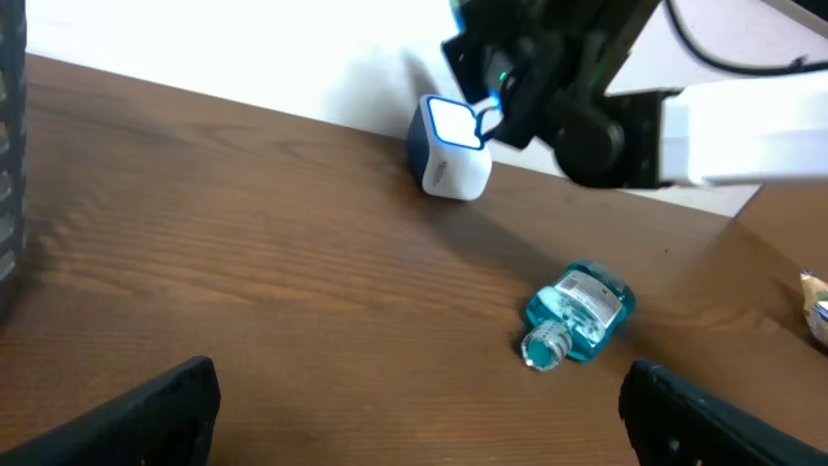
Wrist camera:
Tell me the sideways offset of the bottle at (582,306) relative to the end effector. [inches]
Answer:
5.7 inches to the right
How far to go forward till I'm level with the bottle at (582,306)? [inches]
Answer:
9.1 inches
